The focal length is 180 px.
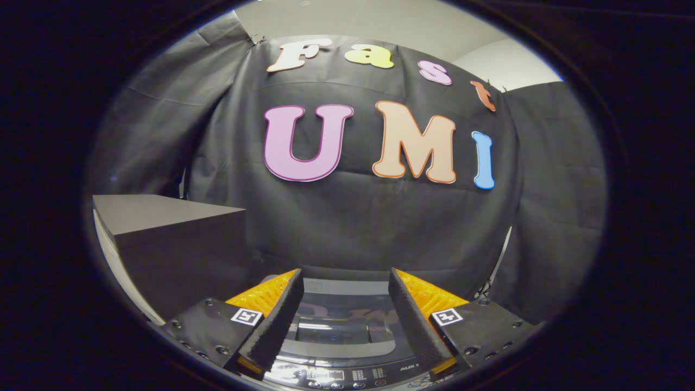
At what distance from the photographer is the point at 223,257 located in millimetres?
236

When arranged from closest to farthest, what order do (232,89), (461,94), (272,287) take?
(272,287), (232,89), (461,94)

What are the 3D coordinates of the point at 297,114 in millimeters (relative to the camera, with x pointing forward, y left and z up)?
(527, 184, 351)

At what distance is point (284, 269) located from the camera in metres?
0.570

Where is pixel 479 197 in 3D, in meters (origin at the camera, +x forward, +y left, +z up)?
(0.595, -0.531, 0.022)

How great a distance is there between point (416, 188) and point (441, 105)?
440 mm

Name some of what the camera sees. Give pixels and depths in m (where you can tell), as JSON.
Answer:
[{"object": "thin pole", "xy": [501, 254]}, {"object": "washing machine", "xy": [342, 326]}, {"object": "grey box-shaped cabinet", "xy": [174, 239]}, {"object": "black cloth wall", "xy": [380, 228], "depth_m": 0.572}]

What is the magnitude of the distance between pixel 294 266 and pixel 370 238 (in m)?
0.288

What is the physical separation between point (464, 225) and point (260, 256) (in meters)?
0.790

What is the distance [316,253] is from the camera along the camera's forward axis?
22.32 inches

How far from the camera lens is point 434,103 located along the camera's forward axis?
22.17 inches

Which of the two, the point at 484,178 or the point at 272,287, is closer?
the point at 272,287

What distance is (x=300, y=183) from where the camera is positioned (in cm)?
54.8

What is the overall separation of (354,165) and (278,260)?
458 mm

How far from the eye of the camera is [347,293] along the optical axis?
1.216ft

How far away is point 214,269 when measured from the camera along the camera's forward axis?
203 mm

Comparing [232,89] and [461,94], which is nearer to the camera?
[232,89]

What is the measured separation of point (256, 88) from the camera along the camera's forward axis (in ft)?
1.651
